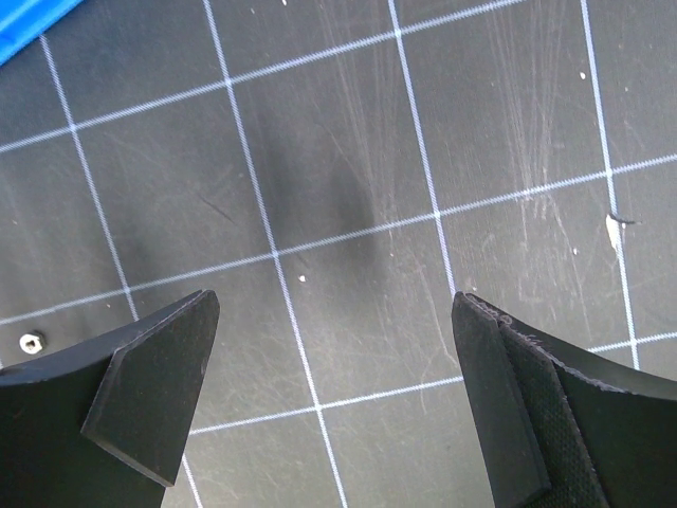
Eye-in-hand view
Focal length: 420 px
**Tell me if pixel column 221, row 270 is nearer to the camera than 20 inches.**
yep

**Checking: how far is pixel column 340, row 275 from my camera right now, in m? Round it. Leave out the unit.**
0.26

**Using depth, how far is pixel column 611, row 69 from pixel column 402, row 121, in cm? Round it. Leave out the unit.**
12

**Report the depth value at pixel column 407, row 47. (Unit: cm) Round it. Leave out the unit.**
24

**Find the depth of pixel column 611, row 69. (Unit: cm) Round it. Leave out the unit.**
23

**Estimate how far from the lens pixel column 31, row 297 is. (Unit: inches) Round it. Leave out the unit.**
11

